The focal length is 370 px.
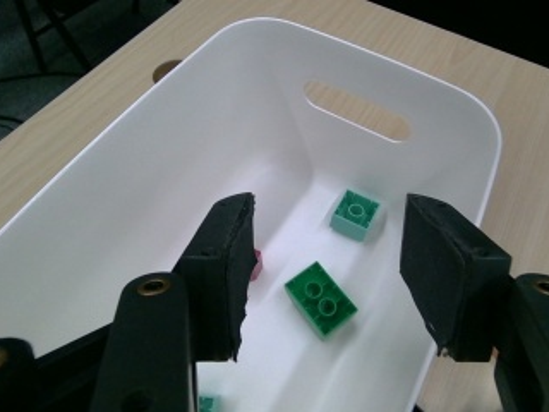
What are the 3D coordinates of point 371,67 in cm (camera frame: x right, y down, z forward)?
(6.1, -8.6, 22.8)

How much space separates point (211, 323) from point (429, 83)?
7.77 inches

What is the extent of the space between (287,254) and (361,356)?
0.320 feet

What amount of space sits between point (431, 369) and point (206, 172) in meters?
0.23

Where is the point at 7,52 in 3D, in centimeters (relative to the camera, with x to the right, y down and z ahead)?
(-100.5, -58.0, 146.6)

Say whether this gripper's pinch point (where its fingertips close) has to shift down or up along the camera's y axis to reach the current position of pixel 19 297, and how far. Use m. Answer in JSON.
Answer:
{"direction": "down", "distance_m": 0.038}

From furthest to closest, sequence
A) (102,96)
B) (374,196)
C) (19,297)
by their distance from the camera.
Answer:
(102,96) → (374,196) → (19,297)

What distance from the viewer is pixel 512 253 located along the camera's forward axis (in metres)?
0.31

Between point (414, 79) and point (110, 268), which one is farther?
point (110, 268)

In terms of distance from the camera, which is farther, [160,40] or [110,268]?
[160,40]

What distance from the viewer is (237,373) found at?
0.27 metres

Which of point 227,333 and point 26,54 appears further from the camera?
point 26,54

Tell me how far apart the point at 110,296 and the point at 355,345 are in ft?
0.58

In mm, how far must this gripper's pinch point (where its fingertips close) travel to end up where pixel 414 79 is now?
149

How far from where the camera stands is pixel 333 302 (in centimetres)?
26.8

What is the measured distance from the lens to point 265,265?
0.31 metres

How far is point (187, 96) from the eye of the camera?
238mm

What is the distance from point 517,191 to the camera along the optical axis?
34.1cm

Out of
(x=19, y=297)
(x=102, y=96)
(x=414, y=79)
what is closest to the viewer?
(x=19, y=297)

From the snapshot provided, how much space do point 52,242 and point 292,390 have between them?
181 millimetres

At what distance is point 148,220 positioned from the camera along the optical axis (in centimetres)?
26.4

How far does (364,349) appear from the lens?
27.3 centimetres

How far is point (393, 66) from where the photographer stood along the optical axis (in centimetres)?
21.9

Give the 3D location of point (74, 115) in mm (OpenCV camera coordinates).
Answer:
(-210, -95, 405)

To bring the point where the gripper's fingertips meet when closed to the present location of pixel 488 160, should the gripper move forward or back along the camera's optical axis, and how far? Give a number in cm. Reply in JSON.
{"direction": "forward", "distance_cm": 7.8}

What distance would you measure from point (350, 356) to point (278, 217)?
0.421 ft

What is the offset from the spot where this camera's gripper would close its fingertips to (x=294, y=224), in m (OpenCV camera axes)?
(0.001, 0.008, 0.215)
